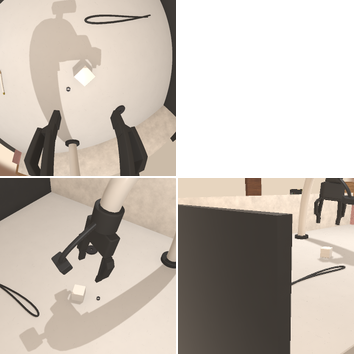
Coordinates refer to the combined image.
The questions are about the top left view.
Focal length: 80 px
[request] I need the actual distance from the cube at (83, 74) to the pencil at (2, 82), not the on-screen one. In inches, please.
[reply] My estimate is 12.2 in.
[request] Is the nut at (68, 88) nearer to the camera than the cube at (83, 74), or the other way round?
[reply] Closer: the cube
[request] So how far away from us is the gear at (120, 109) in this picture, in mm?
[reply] About 348 mm.
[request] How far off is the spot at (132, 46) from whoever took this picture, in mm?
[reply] Somewhere near 233 mm.
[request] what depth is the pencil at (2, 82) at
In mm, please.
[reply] 179 mm or so.
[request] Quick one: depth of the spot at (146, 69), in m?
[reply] The depth is 0.293 m.
